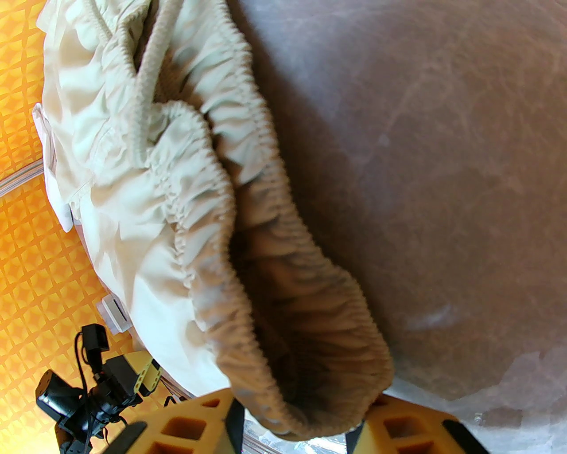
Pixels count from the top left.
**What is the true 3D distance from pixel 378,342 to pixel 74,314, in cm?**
My estimate is 83.5 centimetres.

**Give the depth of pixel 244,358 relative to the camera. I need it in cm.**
It's 6.4 centimetres away.

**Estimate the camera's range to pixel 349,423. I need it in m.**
0.064 metres, roughly.

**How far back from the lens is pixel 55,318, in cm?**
Approximately 58.7 centimetres.

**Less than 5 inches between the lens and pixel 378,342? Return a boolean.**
true

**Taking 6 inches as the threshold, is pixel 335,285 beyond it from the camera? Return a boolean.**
false

